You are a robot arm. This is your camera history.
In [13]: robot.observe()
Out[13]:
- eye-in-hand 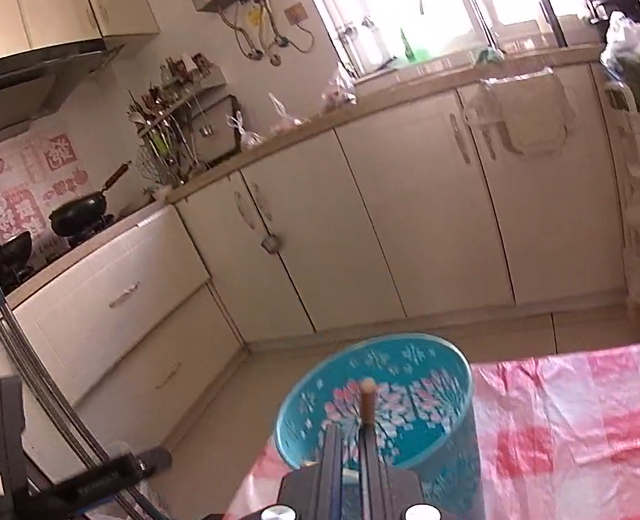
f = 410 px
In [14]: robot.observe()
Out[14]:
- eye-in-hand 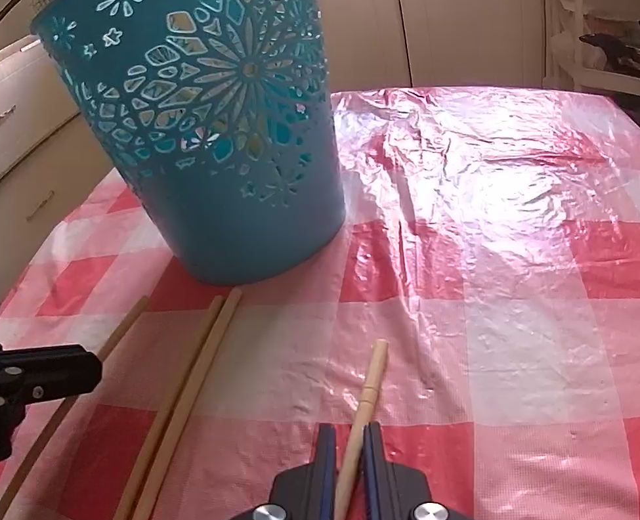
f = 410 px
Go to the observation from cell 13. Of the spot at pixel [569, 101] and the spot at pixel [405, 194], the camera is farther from the spot at pixel [405, 194].
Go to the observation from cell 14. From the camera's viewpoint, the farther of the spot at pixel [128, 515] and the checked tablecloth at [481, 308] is the checked tablecloth at [481, 308].
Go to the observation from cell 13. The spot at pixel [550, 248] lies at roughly 1027mm from the camera.
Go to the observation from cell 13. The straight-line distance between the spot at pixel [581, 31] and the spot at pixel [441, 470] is 1665mm.
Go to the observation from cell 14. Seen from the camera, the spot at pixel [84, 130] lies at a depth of 1242mm.
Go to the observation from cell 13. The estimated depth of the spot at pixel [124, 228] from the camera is 1265mm.
